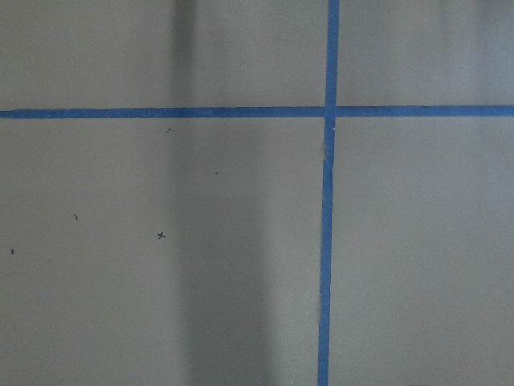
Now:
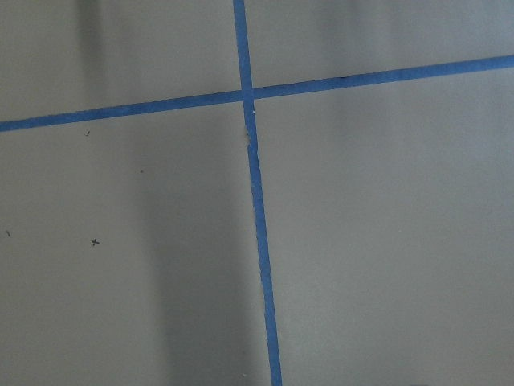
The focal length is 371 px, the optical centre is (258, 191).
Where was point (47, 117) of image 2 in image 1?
[131, 109]
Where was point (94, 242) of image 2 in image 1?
[160, 235]
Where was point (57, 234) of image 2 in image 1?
[125, 223]
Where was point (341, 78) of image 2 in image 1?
[424, 107]
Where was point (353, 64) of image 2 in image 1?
[438, 95]
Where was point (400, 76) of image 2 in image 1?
[482, 112]
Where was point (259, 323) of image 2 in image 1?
[313, 334]
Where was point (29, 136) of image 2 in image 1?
[110, 125]
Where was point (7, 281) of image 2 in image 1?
[69, 262]
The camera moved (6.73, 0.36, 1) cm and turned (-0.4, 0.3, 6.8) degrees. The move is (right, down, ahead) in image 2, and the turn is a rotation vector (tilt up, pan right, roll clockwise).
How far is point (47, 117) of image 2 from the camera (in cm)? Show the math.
In image 1: (131, 109)
Lens distortion: small
Corrected for the turn = (131, 109) rotated by (0.4, -0.3, -6.8) degrees = (120, 122)
Shift in x = 120 − 47 = 73 px
Pixels from centre = 120 − 258 = -138 px
Depth = (focal length × move right − pixels from centre × move ahead) / shift = (371 × 6.73 − (-138) × 1) / 73 = (2496.83 − (-138)) / 73 = 2634.83 / 73 = 36.1 cm
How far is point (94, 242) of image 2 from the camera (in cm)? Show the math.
In image 1: (160, 235)
Lens distortion: small
Corrected for the turn = (160, 235) rotated by (0.4, -0.3, -6.8) degrees = (164, 244)
Shift in x = 164 − 94 = 70 px
Pixels from centre = 164 − 258 = -94 px
Depth = (focal length × move right − pixels from centre × move ahead) / shift = (371 × 6.73 − (-94) × 1) / 70 = (2496.83 − (-94)) / 70 = 2590.83 / 70 = 37.0 cm
